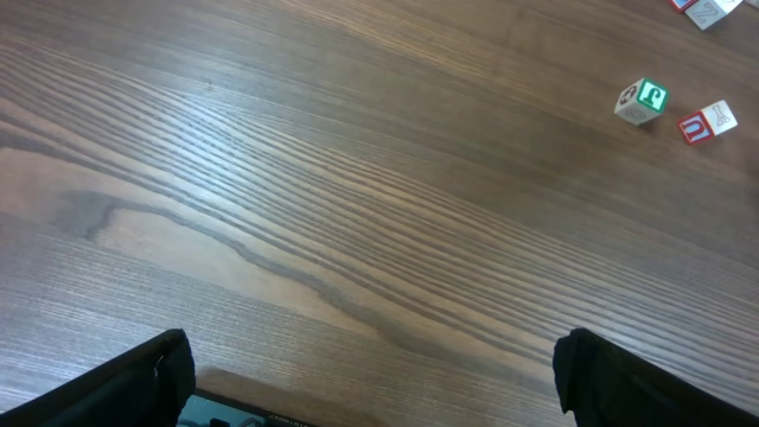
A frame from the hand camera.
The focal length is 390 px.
Judging by eye, the green-faced cube at [642, 102] is 37.4 cm from the camera.
For a straight-on approach to the green-faced cube at [642, 102], shift the end effector 25.5 cm to the right and 0.6 cm up.
